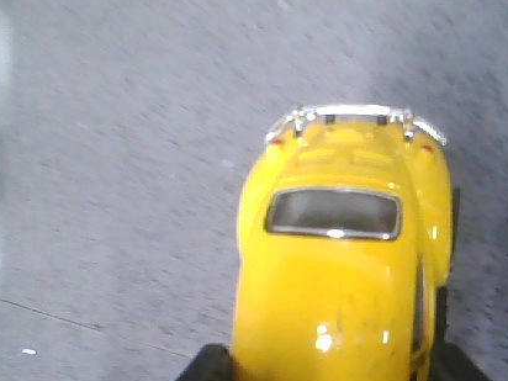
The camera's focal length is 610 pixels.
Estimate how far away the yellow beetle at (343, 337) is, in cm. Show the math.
True size: about 3.5 cm
Edges: (235, 331), (432, 342)
Size in pixels = sqrt((432 - 235)^2 + (342 - 331)^2) = 197 px
Depth = focal length * true size / size in pixels = 610 * 3.5 / 197 = 10.8 cm
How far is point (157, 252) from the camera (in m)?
0.299
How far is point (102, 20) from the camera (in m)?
0.325
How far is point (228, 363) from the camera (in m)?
0.105
